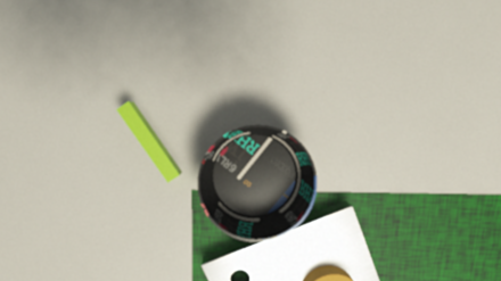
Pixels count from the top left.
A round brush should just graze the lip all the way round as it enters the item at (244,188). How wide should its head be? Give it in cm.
7.8

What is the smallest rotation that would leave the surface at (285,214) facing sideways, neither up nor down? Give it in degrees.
17

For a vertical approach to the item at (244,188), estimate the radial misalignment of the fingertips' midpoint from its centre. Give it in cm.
3.3

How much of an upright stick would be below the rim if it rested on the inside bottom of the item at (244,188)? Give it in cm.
3.1

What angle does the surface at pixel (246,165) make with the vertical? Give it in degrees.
90

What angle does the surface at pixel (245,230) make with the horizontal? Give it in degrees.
80

